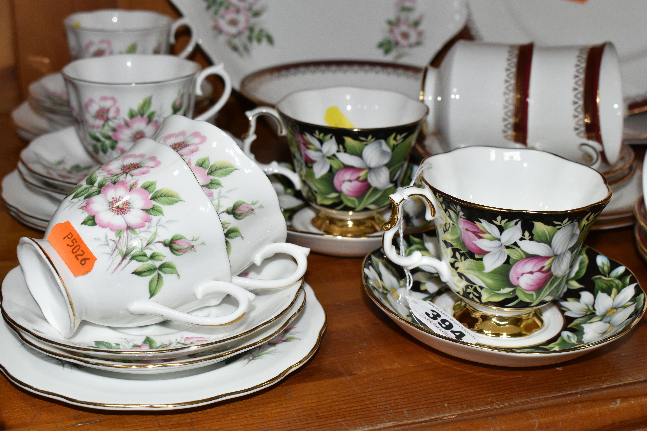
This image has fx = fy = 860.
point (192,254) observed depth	38.8 cm
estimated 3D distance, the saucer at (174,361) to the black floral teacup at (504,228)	16.2 cm
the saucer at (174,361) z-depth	37.6 cm
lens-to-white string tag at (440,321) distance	43.6 cm
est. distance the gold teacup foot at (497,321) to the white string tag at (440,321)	3.0 cm
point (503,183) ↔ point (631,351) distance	11.1 cm
